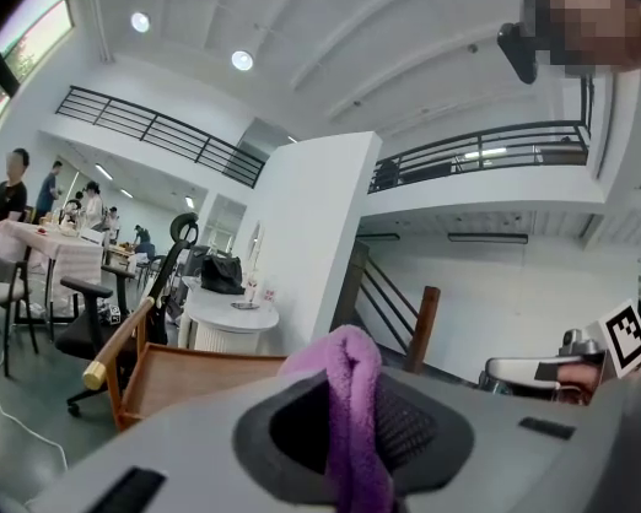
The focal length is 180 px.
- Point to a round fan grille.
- This photo doesn't show any round fan grille.
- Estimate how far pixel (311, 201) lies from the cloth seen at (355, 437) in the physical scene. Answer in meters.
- 1.43 m
